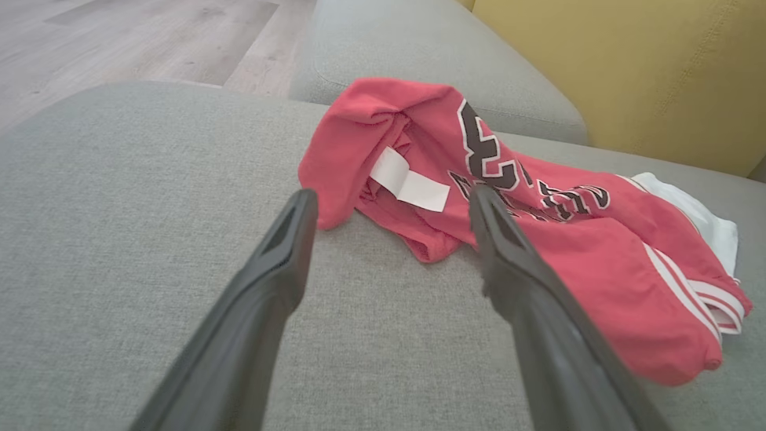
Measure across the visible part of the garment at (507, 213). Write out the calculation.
Physical size ~ 31.7 cm
Edge pixels: (318, 127), (742, 321)
Size in the image = sqrt((742 - 318)**2 + (321 - 127)**2) = 466 px
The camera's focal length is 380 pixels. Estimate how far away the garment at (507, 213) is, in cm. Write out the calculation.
Distance = focal length * physical size / size in the image = 380 * 31.7 / 466 = 25.8 cm
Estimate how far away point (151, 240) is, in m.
0.24
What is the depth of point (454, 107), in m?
0.28
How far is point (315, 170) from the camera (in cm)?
26.0
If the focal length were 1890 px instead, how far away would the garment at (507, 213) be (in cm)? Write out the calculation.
Distance = focal length * physical size / size in the image = 1890 * 31.7 / 466 = 128.6 cm
